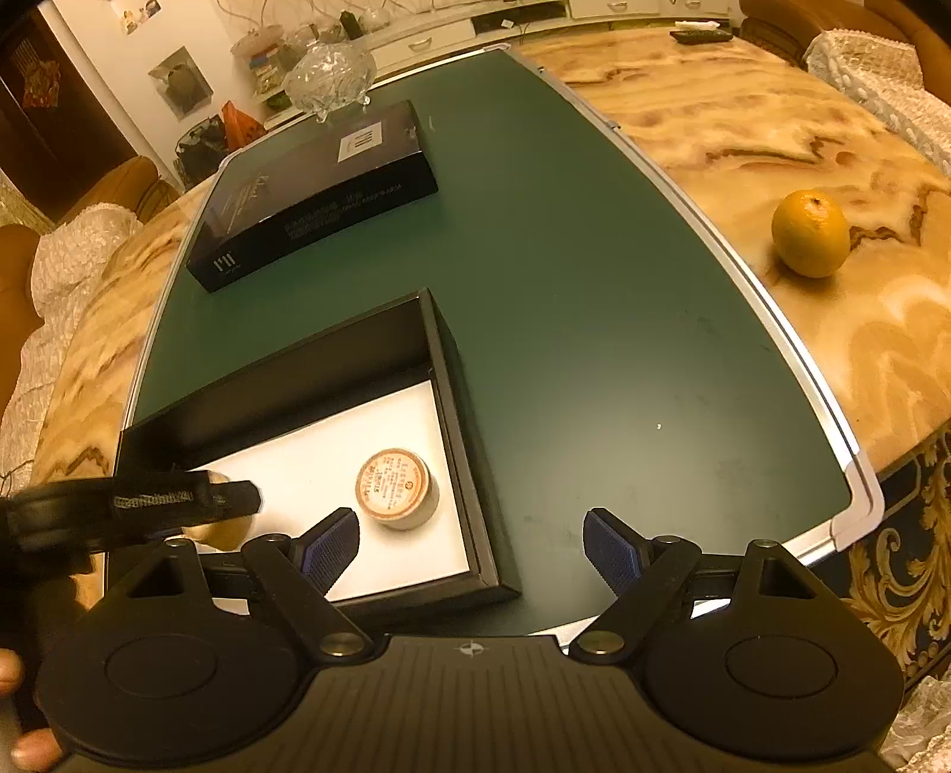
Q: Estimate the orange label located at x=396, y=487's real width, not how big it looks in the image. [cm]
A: Approximately 3.6 cm.
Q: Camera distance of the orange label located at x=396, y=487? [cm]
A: It's about 22.2 cm away.
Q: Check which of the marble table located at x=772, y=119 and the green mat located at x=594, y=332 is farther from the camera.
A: The marble table is farther.
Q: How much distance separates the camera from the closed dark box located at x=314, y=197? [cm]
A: 35.9 cm, roughly.
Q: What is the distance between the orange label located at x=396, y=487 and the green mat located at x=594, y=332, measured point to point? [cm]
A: It comes to 15.1 cm.
